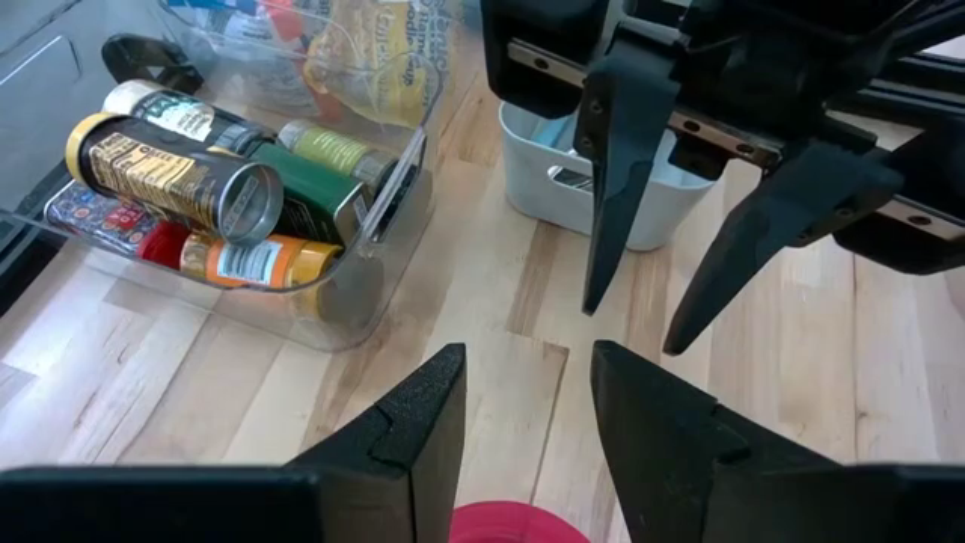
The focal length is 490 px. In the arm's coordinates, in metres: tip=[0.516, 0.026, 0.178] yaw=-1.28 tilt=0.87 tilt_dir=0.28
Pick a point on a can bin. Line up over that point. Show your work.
Can bin: pixel (226, 180)
Going straight down, the gripper lands at: (501, 479)
Offset right in the picture ≈ -0.145 m
Offset up in the picture ≈ 0.130 m
Picture right, in the arm's axes = (cos(yaw), sin(yaw)) = (cos(-1.28), sin(-1.28)) = (0.287, -0.958)
Picture up, in the arm's axes = (-sin(yaw), cos(yaw)) = (0.958, 0.287)
Move = offset right * picture right + offset up * picture up = -0.145 * (0.287, -0.958) + 0.130 * (0.958, 0.287) = (0.083, 0.176) m
New position = tip + move = (0.516, 0.026) + (0.083, 0.176) = (0.599, 0.202) m
Length of the move = sqrt(0.083^2 + 0.176^2) = 0.195 m
Lined up to begin with (within 0.02 m)? 0.195 >= 0.02, so no
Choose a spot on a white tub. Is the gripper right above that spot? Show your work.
White tub: pixel (540, 193)
Going straight down, the gripper lands at: (501, 479)
Offset right in the picture ≈ 0.026 m
Offset up in the picture ≈ 0.172 m
Picture right, in the arm's axes = (cos(yaw), sin(yaw)) = (cos(-1.28), sin(-1.28)) = (0.287, -0.958)
Picture up, in the arm's axes = (-sin(yaw), cos(yaw)) = (0.958, 0.287)
Move = offset right * picture right + offset up * picture up = 0.026 * (0.287, -0.958) + 0.172 * (0.958, 0.287) = (0.172, 0.024) m
New position = tip + move = (0.516, 0.026) + (0.172, 0.024) = (0.688, 0.050) m
Length of the move = sqrt(0.172^2 + 0.024^2) = 0.174 m
Lined up (within 0.02 m)? 0.174 >= 0.02, so no
